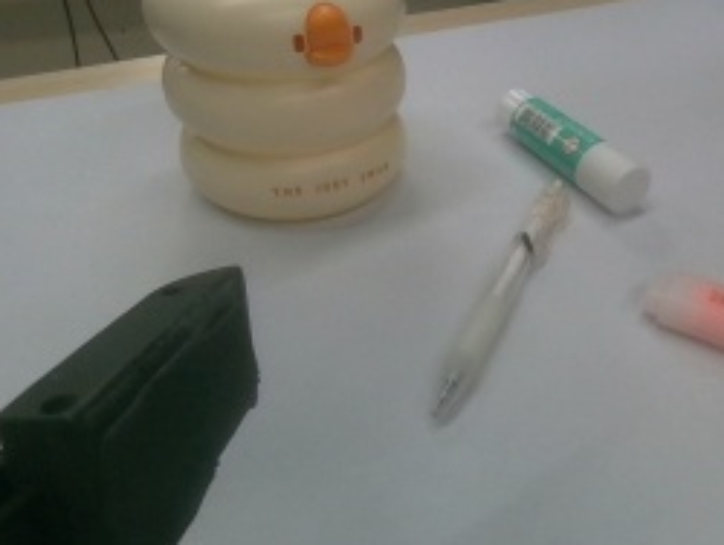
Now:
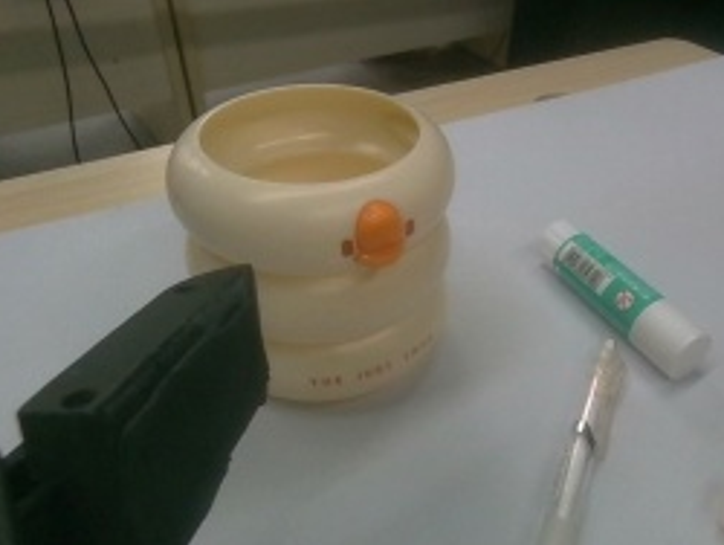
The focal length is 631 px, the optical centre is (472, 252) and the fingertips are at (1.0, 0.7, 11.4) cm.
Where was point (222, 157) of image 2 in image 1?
out of view
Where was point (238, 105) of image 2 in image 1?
out of view
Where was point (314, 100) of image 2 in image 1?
out of view
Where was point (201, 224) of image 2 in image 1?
[174, 36]
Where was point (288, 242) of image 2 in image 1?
[246, 38]
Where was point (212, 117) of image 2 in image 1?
out of view
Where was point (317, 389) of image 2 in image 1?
[279, 200]
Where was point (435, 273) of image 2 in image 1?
[390, 103]
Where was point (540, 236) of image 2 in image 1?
[499, 104]
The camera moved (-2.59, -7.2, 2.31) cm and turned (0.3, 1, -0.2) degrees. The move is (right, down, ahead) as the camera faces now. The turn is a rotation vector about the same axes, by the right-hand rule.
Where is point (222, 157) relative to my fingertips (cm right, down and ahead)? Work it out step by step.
In image 1: out of view, so can't triangulate
Estimated depth ≈ 23.8 cm
Right of the camera = (x − centre x) × depth / focal length = (222 − 472) × 23.8 / 631 = -9.4 cm
Down from the camera = (y − centre y) × depth / focal length = (157 − 252) × 23.8 / 631 = -3.6 cm
Offset = (right, down, depth) − fingertips = (-9.4, -3.6, 23.8) − (1.0, 0.7, 11.4) = (-10.4, -4.3, 12.4) cm
Between the fingers? no
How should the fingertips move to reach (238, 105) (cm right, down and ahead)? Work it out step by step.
In image 1: out of view, so can't triangulate
Estimated depth ≈ 24.4 cm
Right of the camera = (x − centre x) × depth / focal length = (238 − 472) × 24.4 / 631 = -9.0 cm
Down from the camera = (y − centre y) × depth / focal length = (105 − 252) × 24.4 / 631 = -5.7 cm
Offset = (right, down, depth) − fingertips = (-9.0, -5.7, 24.4) − (1.0, 0.7, 11.4) = (-10.0, -6.4, 13.0) cm
Between the fingers? no
